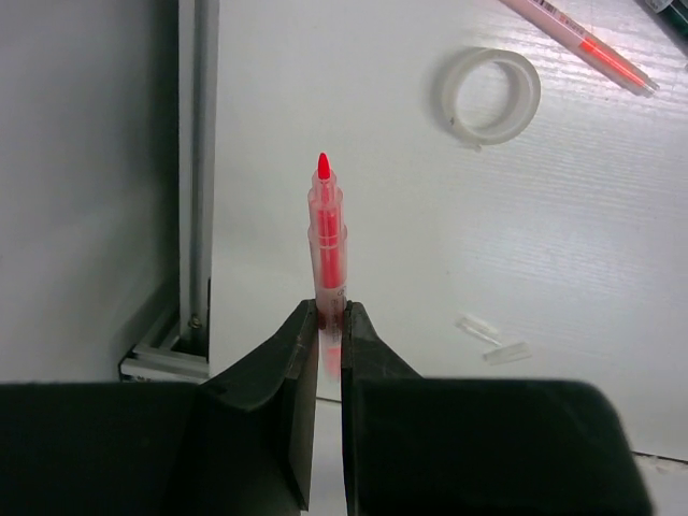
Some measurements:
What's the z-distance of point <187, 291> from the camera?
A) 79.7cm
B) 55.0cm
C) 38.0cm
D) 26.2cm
C
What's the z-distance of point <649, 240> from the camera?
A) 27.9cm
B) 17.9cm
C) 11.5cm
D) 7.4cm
A
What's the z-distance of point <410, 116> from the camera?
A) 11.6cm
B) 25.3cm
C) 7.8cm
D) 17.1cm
B
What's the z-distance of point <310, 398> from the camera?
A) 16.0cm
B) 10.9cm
B
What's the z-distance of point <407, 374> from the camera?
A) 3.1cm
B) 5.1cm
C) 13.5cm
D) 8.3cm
D
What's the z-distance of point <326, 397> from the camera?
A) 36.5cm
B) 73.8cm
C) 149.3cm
A
